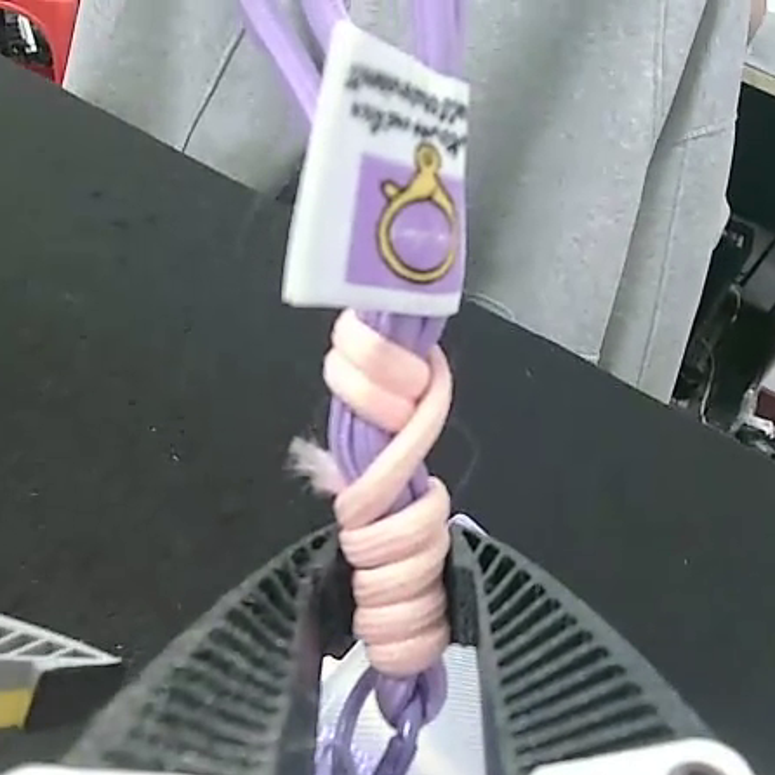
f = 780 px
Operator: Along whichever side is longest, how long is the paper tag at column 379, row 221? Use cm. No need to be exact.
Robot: 3 centimetres end to end.
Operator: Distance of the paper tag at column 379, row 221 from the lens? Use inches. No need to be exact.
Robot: 4 inches, roughly.
